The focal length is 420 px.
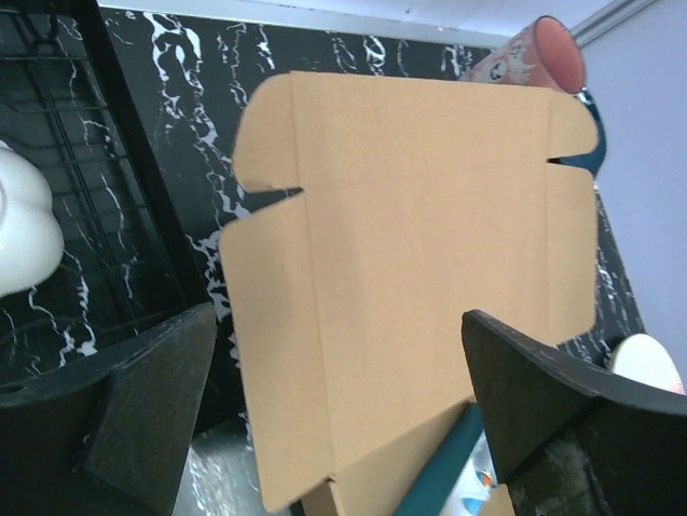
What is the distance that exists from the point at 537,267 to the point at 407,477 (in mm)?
219

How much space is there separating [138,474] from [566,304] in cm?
40.0

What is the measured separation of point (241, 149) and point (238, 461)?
22.0cm

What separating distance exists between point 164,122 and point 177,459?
10.78 inches

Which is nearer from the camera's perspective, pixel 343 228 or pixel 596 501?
pixel 596 501

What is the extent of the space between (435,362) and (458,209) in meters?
0.112

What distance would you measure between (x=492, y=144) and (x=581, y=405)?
276 mm

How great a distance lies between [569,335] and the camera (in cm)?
40.4

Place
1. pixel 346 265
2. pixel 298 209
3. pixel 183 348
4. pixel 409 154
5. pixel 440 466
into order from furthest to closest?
pixel 440 466 → pixel 409 154 → pixel 346 265 → pixel 298 209 → pixel 183 348

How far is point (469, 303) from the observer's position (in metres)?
0.327

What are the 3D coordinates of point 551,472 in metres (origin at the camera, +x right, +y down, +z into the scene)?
(0.044, 0.046, 0.088)

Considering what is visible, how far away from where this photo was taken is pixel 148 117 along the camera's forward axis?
31.4 centimetres

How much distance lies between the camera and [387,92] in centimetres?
25.4

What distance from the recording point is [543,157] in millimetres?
357

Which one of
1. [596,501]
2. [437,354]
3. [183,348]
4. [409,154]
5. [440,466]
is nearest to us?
[596,501]

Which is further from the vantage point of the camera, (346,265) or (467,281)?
(467,281)

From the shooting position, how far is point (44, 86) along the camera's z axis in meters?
0.281

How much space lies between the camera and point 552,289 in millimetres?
387

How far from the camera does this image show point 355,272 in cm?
25.3

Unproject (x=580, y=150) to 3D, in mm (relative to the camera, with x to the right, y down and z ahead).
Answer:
(214, -97, 375)

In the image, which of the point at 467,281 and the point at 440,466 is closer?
the point at 467,281

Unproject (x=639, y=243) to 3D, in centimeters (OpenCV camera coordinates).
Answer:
(47.7, -2.4, 66.9)

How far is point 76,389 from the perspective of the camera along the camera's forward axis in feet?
0.237
